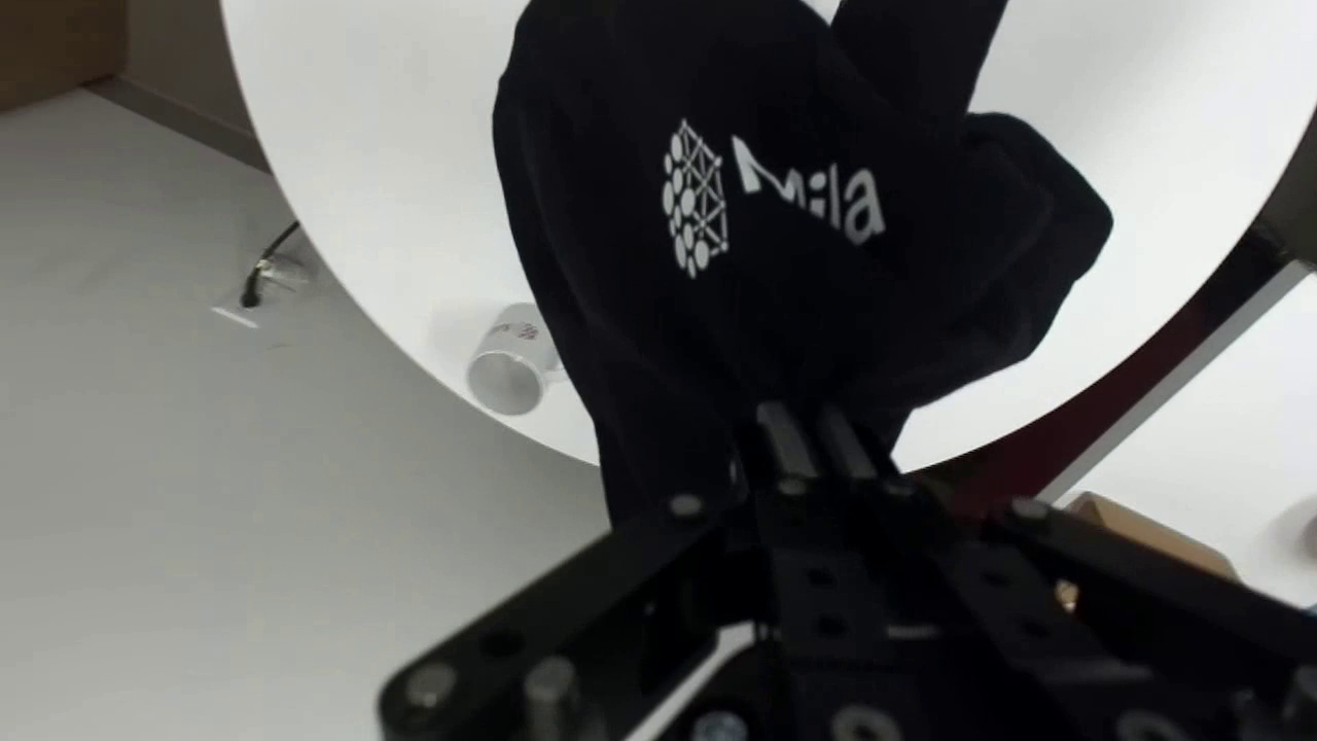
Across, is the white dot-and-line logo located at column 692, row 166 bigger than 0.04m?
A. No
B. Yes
A
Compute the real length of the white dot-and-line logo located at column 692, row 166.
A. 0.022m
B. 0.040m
B
